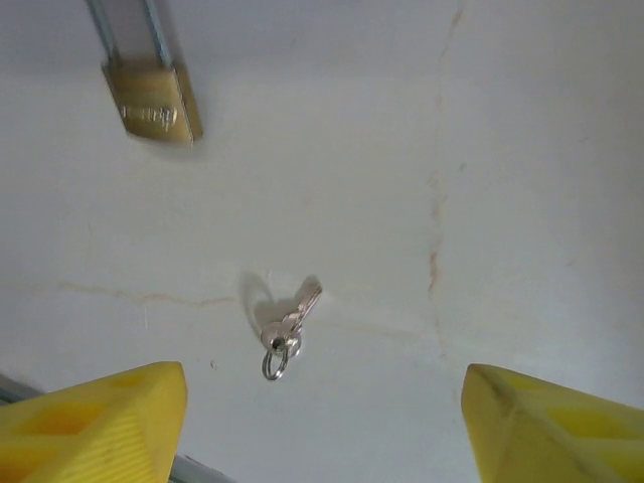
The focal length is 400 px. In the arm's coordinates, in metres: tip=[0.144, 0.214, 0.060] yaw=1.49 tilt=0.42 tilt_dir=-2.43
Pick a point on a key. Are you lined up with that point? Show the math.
Key: at (286, 327)
Spot straight below the gripper: (367, 312)
Gap right in the image ≈ -0.031 m
Gap up in the image ≈ -0.010 m
Image right, in the arm's axes = (cos(yaw), sin(yaw)) = (cos(1.49), sin(1.49)) = (0.081, 0.997)
Image up, in the arm's axes = (-sin(yaw), cos(yaw)) = (-0.997, 0.081)
Move = gap right · image right + gap up · image up = -0.031 · (0.081, 0.997) + (-0.010) · (-0.997, 0.081) = (0.007, -0.032) m
Goal = tip + move = (0.144, 0.214) + (0.007, -0.032) = (0.151, 0.182) m
Length of the move = √(0.007² + (-0.032)²) = 0.033 m
Lined up (within 0.02 m)? 0.033 ≥ 0.02, so no
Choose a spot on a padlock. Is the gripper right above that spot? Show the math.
Padlock: at (151, 101)
Spot straight below the gripper: (367, 312)
Gap right in the image ≈ -0.071 m
Gap up in the image ≈ 0.072 m
Image right, in the arm's axes = (cos(yaw), sin(yaw)) = (cos(1.49), sin(1.49)) = (0.081, 0.997)
Image up, in the arm's axes = (-sin(yaw), cos(yaw)) = (-0.997, 0.081)
Move = gap right · image right + gap up · image up = -0.071 · (0.081, 0.997) + 0.072 · (-0.997, 0.081) = (-0.078, -0.065) m
Goal = tip + move = (0.144, 0.214) + (-0.078, -0.065) = (0.066, 0.149) m
Length of the move = √((-0.078)² + (-0.065)²) = 0.102 m
Lined up (within 0.02 m)? 0.102 ≥ 0.02, so no
